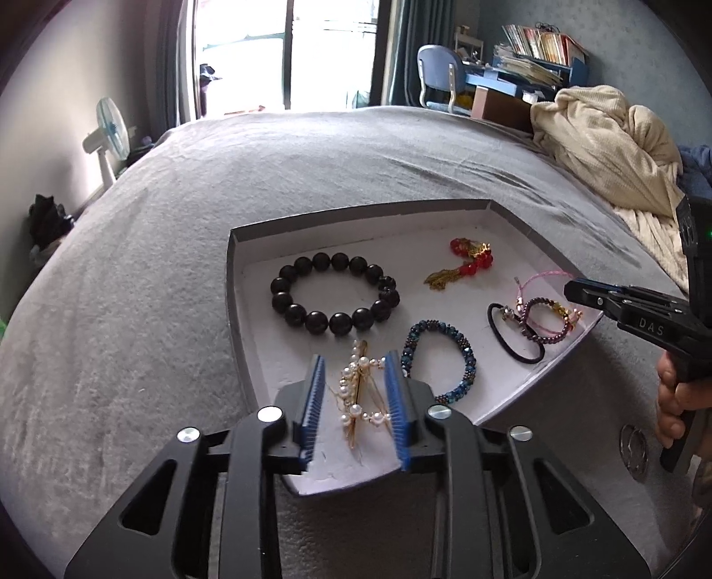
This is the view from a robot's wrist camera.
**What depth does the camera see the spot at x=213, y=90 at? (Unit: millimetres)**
1850 millimetres

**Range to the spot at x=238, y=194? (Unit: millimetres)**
308 millimetres

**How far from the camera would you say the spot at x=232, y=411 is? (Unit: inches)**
5.2 inches

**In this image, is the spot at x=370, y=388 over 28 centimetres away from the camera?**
nope

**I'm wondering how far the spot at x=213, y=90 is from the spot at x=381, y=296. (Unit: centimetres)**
295.8 centimetres

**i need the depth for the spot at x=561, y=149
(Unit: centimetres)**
75.8 centimetres

